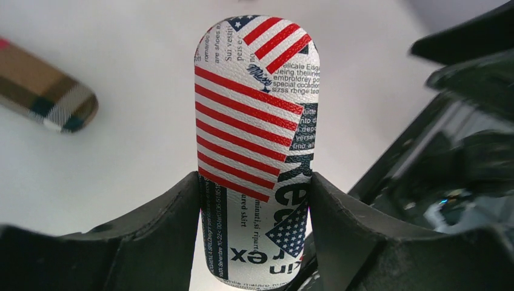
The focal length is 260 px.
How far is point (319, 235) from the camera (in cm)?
12.4
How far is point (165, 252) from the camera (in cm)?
8.8
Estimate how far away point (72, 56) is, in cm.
32.1
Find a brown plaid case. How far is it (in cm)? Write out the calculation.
Position in the image: (46, 97)
Edge pixels: (25, 115), (53, 66)
Span in pixels = sqrt((53 - 25)^2 + (115 - 66)^2) = 56 px
Actual span ≈ 6.0 cm
Depth = focal length * actual span / span in pixels = 260 * 6.0 / 56 = 27.9 cm
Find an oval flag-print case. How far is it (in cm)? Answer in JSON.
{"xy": [257, 151], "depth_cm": 12.6}
